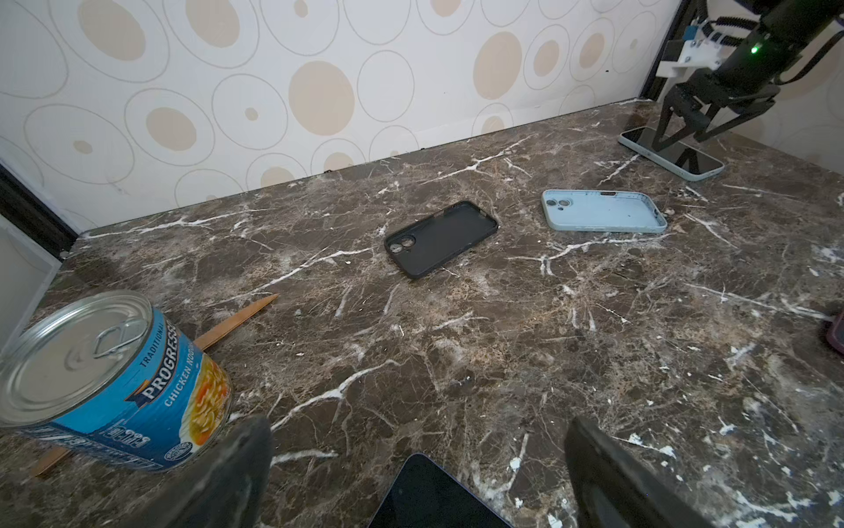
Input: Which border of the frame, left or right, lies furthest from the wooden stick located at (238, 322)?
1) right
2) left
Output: 1
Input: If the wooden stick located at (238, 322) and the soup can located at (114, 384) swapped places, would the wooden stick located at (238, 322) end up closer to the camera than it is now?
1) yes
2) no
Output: 1
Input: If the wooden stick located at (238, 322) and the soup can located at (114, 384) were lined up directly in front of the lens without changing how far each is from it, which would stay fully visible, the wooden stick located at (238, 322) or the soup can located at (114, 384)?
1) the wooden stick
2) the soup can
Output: 2
